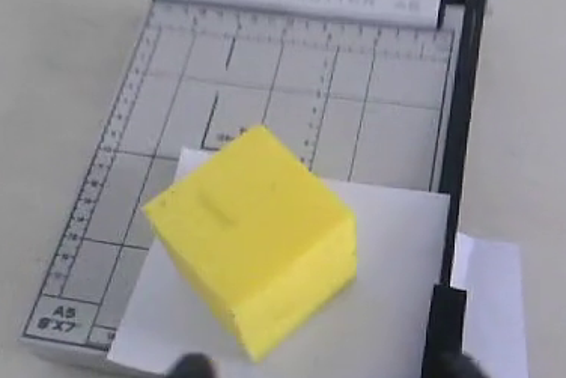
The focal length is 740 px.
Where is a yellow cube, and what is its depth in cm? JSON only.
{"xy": [250, 228], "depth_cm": 28.7}
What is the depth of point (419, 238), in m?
0.344
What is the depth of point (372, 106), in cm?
38.4
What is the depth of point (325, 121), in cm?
38.2
